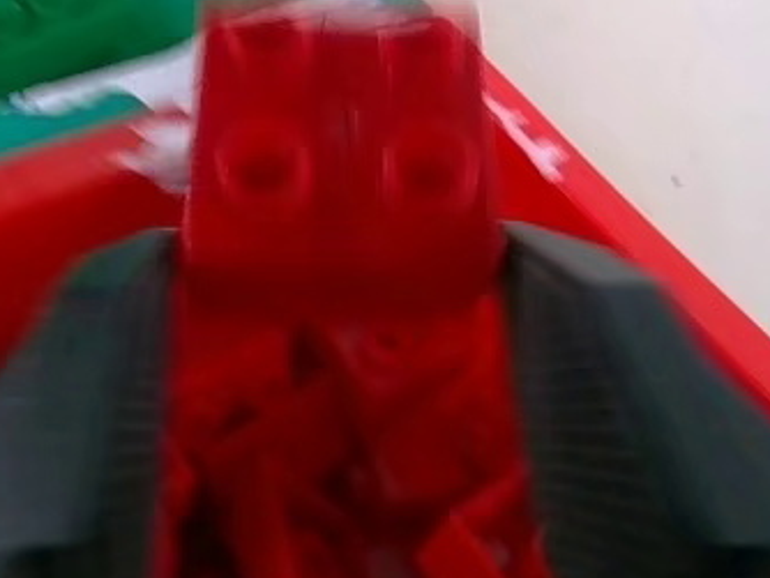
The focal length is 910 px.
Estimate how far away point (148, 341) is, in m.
0.077
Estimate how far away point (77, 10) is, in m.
0.244
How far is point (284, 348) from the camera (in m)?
0.169
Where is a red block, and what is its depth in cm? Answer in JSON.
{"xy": [342, 173], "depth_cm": 9.4}
